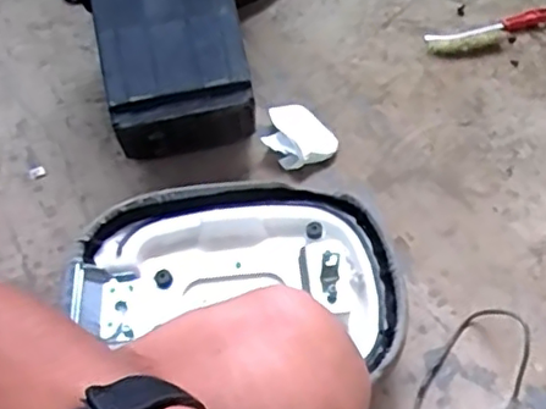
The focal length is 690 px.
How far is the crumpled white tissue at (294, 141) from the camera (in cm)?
98.3
